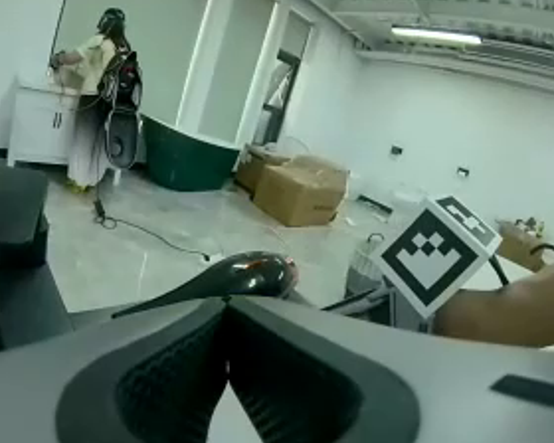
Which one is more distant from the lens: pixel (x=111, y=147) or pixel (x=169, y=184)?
Between pixel (x=111, y=147) and pixel (x=169, y=184), the one lying at greater depth is pixel (x=169, y=184).
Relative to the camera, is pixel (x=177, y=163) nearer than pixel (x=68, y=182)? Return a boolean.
False
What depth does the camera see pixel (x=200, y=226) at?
Relative to the camera, pixel (x=200, y=226) sits at a depth of 2.35 m.
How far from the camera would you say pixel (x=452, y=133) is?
The distance between the lens and pixel (x=452, y=133) is 4.18 m.
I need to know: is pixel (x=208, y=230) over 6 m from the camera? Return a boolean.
False
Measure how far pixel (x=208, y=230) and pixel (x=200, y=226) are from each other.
The distance separating pixel (x=208, y=230) and pixel (x=200, y=226) is roughly 0.07 m.
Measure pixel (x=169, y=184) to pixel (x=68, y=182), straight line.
The direct distance between pixel (x=169, y=184) and pixel (x=68, y=182) works out to 0.98 m.
